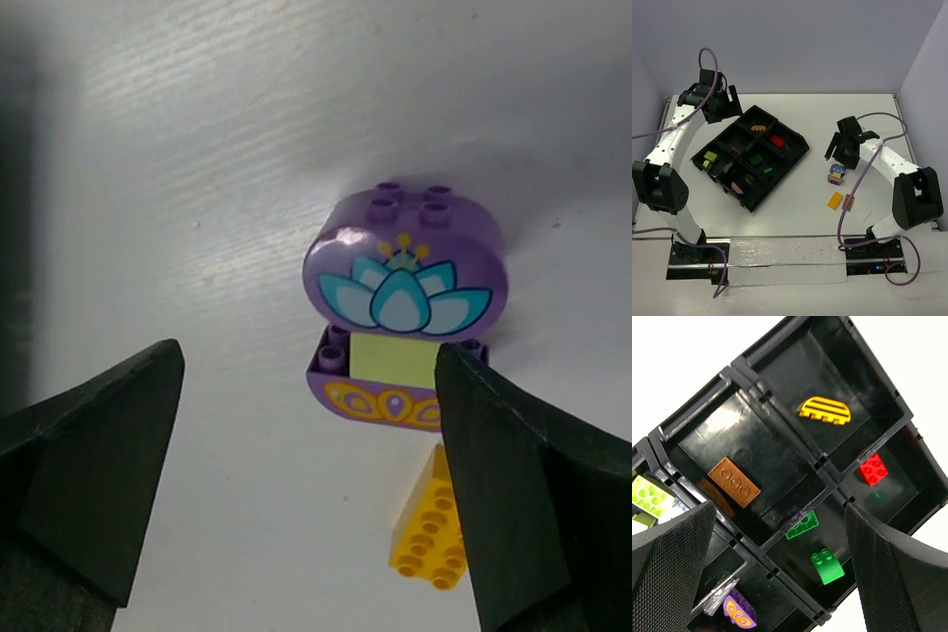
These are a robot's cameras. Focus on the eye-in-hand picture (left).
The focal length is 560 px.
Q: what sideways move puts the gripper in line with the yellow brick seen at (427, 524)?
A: 4.8 cm right.
